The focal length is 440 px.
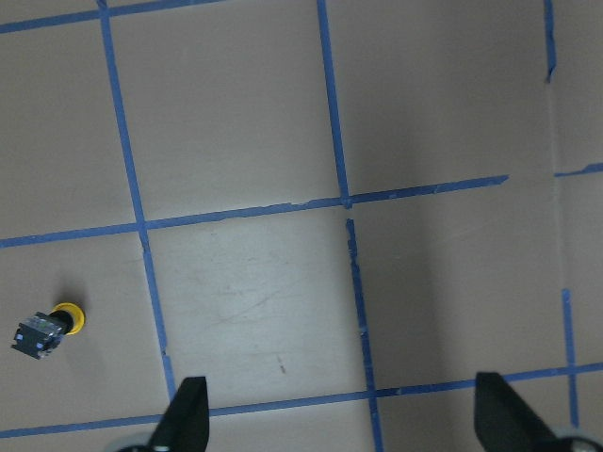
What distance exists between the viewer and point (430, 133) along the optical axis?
19.35 inches

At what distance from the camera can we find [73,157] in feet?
1.641

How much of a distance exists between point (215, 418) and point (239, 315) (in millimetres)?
136

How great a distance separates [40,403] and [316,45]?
54.3 cm

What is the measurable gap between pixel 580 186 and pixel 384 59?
0.266 m

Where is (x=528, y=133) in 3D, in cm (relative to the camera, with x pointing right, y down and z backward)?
(25.1, -10.6, -49.0)

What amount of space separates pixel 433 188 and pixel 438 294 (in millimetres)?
124

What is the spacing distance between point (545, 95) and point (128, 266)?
51.3 centimetres

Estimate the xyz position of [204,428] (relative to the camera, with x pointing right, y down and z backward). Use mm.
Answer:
(-32, 65, -142)

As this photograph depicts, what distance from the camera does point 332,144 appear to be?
19.46 inches

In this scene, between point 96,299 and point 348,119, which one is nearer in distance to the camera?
point 348,119

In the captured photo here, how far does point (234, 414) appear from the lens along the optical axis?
539 mm

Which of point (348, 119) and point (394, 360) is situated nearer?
point (348, 119)

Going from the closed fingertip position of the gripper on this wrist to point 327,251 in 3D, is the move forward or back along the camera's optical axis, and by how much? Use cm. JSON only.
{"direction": "forward", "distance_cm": 35.0}

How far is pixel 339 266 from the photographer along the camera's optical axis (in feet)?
1.681

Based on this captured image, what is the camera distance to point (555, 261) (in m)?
0.508

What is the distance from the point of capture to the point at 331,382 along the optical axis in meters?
0.531

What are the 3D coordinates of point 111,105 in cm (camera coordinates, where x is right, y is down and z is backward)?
(-21.7, -13.7, -49.2)

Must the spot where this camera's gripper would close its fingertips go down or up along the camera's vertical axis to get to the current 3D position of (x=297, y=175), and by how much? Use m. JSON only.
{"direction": "up", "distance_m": 0.117}

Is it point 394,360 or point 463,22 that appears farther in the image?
point 394,360

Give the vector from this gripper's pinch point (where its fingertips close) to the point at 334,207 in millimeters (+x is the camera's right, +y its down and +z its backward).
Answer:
(22, -81, -343)

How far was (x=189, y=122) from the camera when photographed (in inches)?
19.42

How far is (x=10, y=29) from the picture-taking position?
483 millimetres

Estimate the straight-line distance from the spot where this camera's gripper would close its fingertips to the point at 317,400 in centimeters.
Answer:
40.5

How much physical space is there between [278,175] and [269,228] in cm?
6.2
